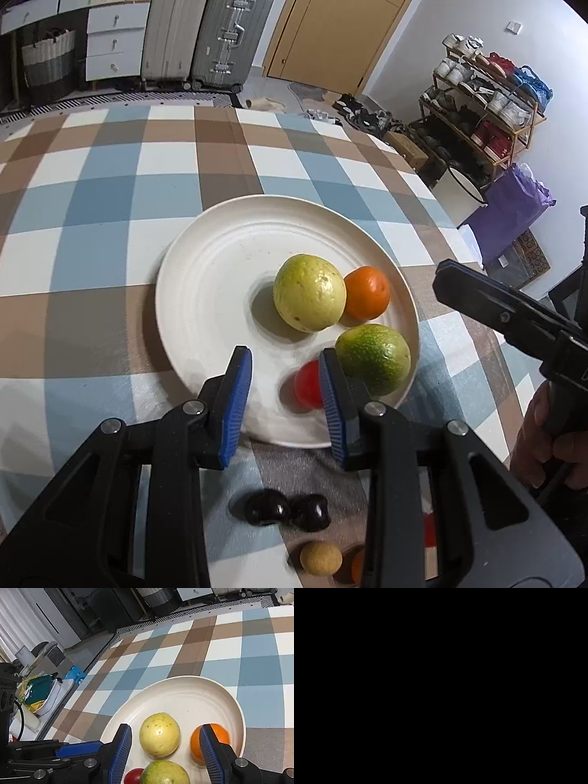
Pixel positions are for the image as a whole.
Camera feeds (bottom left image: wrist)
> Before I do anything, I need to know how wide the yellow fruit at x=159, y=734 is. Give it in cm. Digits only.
4.8
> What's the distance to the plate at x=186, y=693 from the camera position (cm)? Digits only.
25.6
